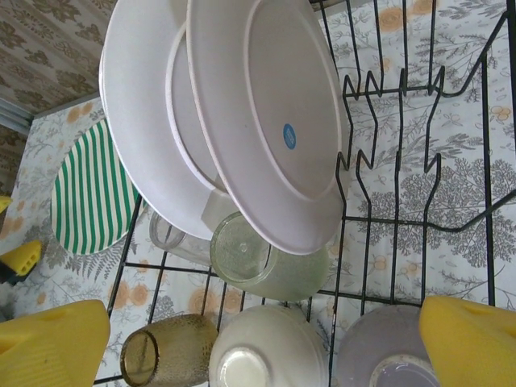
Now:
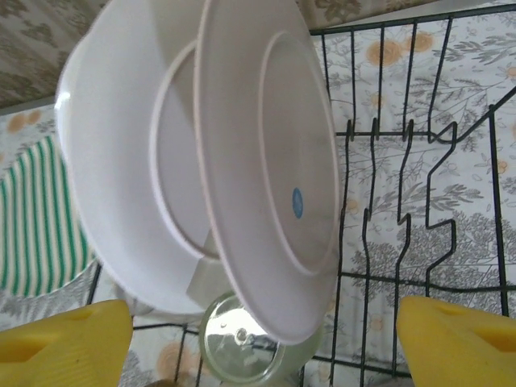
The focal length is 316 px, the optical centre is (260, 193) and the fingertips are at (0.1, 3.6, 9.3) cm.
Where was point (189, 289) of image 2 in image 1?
[203, 215]
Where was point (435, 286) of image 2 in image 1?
[436, 227]
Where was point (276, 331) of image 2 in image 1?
[270, 235]
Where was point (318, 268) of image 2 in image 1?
[312, 197]
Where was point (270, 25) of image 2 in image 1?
out of view
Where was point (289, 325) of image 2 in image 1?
[284, 234]
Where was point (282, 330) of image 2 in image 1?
[276, 236]
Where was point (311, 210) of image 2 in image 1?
[307, 149]
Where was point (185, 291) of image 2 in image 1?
[200, 217]
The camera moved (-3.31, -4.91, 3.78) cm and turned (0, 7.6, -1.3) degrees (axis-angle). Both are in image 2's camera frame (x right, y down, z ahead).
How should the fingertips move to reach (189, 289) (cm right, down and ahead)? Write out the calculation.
In image 1: (203, 215)
Lens distortion: small
Without the rotation = (203, 215) rotated by (0, -7.6, 1.3) degrees = (158, 214)
Shift in y = 214 - 289 = -75 px
Pixels from centre = 214 - 193 = 21 px
Depth = (focal length * move down - pixels from centre * move ahead) / shift = (316 * (-4.91) - 21 * 3.78) / (-75) = (-1551.56 - 79.38) / (-75) = -1630.94 / (-75) = 21.7 cm
Right of the camera = (x - centre x) * depth / focal length = (189 - 260) * 21.7 / 316 = -4.9 cm
Down from the camera = (y - centre y) * depth / focal length = (289 - 193) * 21.7 / 316 = 6.6 cm
Offset = (right, down, depth) - fingertips = (-4.9, 6.6, 21.7) - (0.1, 3.6, 9.3) = (-5.0, 3.0, 12.4) cm
Would closing now pinch that exact spot? no
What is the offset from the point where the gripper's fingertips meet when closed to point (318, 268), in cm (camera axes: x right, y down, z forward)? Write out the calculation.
In image 1: (312, 197)
Lens distortion: small
Without the rotation = (312, 197) rotated by (0, -7.6, 1.3) degrees = (270, 198)
Shift in y = 198 - 268 = -70 px
Pixels from centre = 198 - 193 = 5 px
Depth = (focal length * move down - pixels from centre * move ahead) / shift = (316 * (-4.91) - 5 * 3.78) / (-70) = (-1551.56 - 18.9) / (-70) = -1570.46 / (-70) = 22.4 cm
Right of the camera = (x - centre x) * depth / focal length = (318 - 260) * 22.4 / 316 = 4.1 cm
Down from the camera = (y - centre y) * depth / focal length = (268 - 193) * 22.4 / 316 = 5.3 cm
Offset = (right, down, depth) - fingertips = (4.1, 5.3, 22.4) - (0.1, 3.6, 9.3) = (4.0, 1.7, 13.1) cm
Would closing now pinch that exact spot? no
